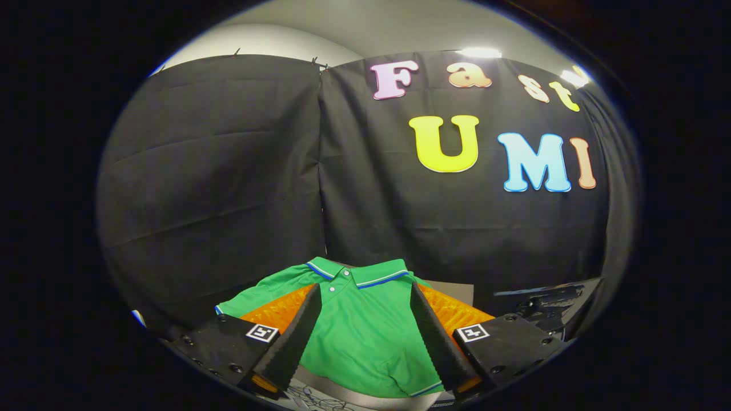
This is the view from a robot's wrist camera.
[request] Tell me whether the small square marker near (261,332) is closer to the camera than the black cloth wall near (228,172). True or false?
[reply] true
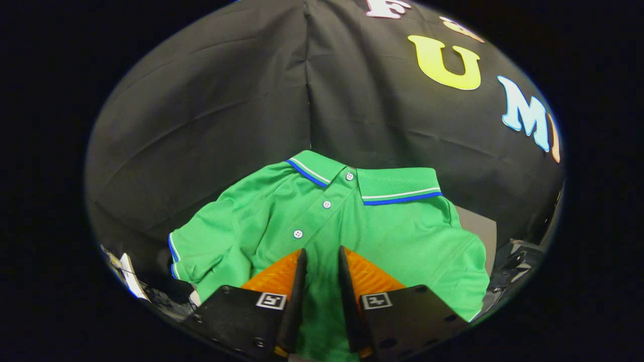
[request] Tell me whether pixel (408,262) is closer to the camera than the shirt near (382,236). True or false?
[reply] true
